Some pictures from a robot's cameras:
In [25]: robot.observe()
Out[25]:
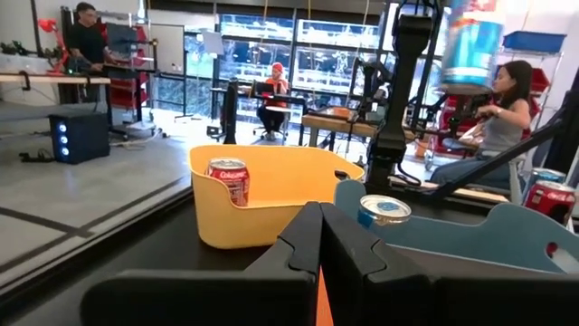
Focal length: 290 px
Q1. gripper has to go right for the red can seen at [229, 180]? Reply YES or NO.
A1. NO.

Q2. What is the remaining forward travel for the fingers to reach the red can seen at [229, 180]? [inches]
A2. 11.2 inches.

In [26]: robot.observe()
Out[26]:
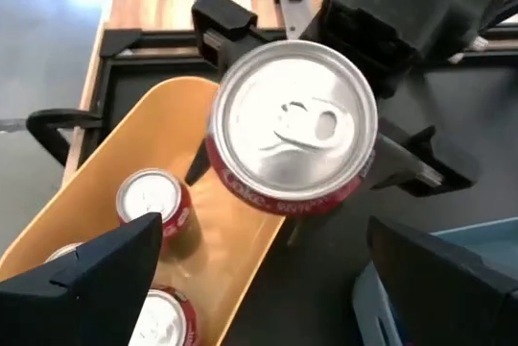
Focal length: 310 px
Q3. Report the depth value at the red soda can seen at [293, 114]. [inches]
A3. 4.7 inches.

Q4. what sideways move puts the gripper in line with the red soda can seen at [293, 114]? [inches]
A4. 0.4 inches right.

